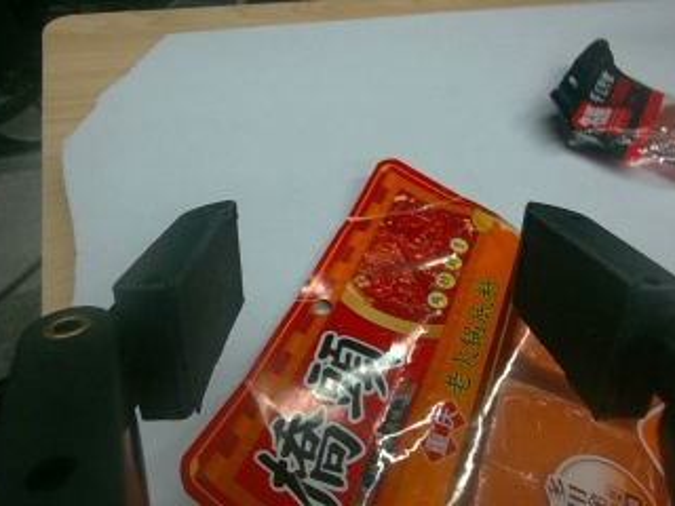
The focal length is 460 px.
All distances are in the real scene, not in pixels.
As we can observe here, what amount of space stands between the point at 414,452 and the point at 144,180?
0.18 meters

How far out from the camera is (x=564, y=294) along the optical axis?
0.296 feet

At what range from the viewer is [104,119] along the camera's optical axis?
261mm

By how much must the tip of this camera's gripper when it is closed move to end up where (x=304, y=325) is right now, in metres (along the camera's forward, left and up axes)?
(0.082, 0.022, -0.035)

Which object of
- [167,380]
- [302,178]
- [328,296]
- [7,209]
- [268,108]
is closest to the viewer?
[167,380]

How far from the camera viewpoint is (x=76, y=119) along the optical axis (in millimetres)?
283

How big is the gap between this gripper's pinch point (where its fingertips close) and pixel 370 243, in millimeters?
109

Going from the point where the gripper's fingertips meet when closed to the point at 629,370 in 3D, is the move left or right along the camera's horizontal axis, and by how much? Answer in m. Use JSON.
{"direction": "right", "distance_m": 0.043}

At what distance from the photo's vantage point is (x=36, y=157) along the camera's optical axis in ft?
3.65

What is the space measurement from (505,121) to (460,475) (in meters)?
0.23

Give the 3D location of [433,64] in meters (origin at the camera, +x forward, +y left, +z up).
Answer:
(0.334, -0.071, 0.139)

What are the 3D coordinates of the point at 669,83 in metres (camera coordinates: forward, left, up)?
(0.355, -0.266, 0.136)

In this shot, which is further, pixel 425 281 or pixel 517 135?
pixel 517 135

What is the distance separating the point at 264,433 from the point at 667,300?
129 millimetres

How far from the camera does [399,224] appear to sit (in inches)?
8.82

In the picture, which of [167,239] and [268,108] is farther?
[268,108]

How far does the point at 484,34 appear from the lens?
37.2cm

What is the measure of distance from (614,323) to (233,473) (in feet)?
0.38

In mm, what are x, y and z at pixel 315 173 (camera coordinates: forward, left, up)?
(250, 12, 43)

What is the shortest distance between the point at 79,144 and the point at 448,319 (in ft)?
0.69

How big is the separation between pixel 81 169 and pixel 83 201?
2.3 cm

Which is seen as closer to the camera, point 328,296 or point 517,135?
point 328,296

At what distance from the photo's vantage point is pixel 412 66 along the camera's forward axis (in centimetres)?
32.8

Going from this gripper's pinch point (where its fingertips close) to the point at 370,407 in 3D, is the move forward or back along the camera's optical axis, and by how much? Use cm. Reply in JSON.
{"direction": "forward", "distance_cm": 5.9}

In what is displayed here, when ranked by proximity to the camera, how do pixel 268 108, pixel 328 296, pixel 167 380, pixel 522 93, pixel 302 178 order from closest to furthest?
pixel 167 380 < pixel 328 296 < pixel 302 178 < pixel 268 108 < pixel 522 93

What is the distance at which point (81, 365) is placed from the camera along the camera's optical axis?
63 millimetres

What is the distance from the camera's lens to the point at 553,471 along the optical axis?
148mm
